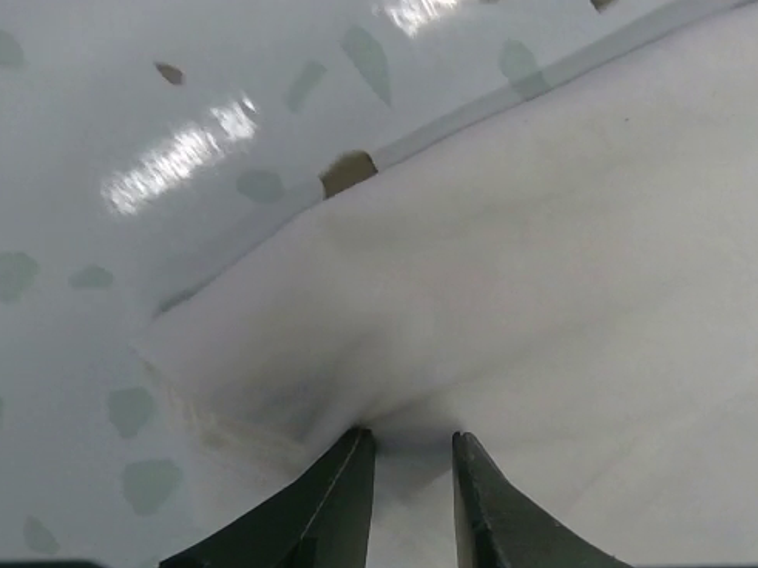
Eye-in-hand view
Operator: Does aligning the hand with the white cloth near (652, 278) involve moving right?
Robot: yes
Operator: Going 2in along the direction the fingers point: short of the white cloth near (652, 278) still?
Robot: no
